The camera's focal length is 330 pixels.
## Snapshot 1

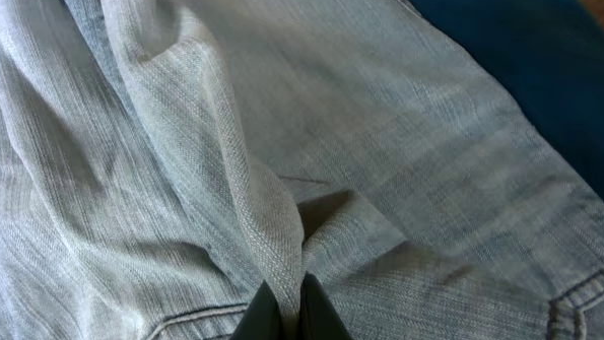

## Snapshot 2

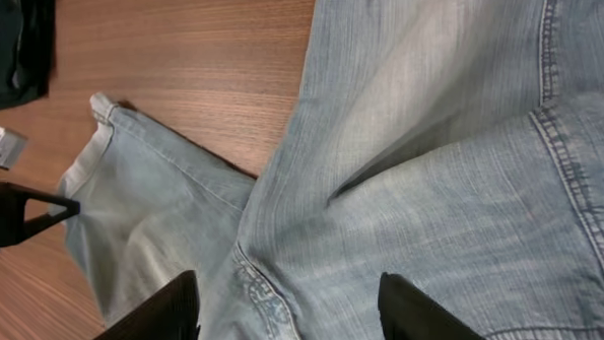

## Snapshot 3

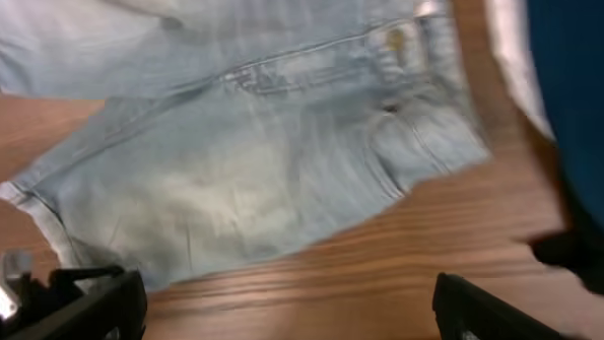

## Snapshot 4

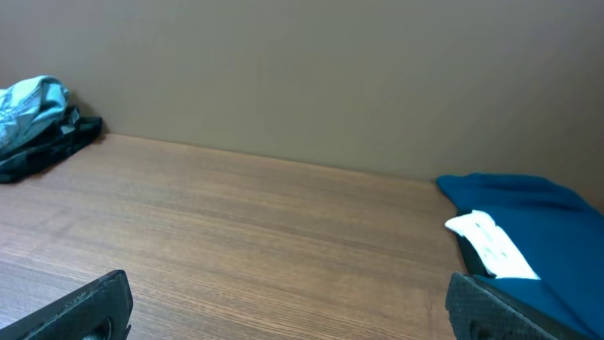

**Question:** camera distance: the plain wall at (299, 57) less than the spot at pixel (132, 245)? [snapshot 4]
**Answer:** no

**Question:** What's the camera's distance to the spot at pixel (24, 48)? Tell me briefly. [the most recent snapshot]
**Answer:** 66.5 cm, roughly.

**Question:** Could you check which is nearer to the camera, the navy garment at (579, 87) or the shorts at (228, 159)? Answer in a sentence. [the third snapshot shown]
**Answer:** The navy garment is nearer the lens.

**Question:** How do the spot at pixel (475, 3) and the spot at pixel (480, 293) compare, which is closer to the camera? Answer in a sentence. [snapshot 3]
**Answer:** The closer one is the spot at pixel (480, 293).

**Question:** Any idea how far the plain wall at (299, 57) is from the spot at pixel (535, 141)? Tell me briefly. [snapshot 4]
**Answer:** Around 41.6 cm, point to point.

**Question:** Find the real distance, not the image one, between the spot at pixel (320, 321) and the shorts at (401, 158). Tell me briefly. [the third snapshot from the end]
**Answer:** About 15.0 cm.

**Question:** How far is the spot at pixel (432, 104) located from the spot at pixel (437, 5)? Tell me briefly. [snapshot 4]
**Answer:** Straight line: 15.0 cm.

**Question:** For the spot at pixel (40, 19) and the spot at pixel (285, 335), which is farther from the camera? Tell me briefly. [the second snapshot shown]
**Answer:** The spot at pixel (40, 19), by depth.

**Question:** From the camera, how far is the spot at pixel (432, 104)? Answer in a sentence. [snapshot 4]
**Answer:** It's roughly 55.1 cm from the lens.

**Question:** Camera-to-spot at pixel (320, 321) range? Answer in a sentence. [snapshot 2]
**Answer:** I'd say 27.7 cm.

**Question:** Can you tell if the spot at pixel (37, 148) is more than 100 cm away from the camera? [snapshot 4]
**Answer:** no

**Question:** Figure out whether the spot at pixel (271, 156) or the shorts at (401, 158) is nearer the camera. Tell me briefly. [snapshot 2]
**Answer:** Should be the shorts at (401, 158).

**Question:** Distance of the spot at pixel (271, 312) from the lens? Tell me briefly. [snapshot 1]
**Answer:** Depth: 6.8 cm.

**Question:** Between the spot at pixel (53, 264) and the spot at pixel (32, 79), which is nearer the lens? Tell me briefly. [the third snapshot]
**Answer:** Closer: the spot at pixel (32, 79)

